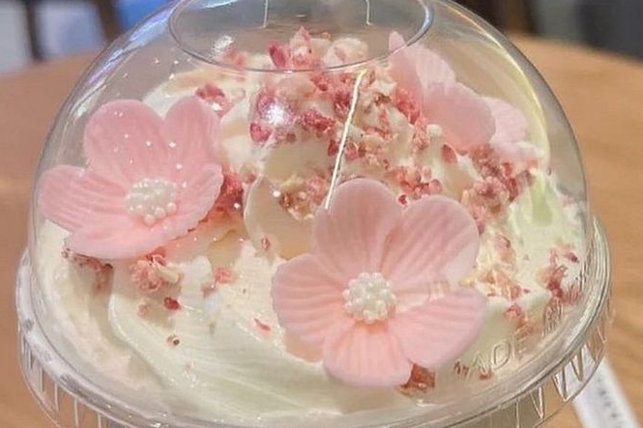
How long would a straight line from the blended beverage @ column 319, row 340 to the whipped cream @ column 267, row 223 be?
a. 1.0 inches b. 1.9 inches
a.
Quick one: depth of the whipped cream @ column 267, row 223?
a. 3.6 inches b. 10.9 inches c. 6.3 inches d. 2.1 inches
b.
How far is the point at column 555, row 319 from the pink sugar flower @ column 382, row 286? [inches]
1.3 inches
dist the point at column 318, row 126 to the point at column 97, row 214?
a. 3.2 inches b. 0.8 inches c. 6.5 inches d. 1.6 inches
d.
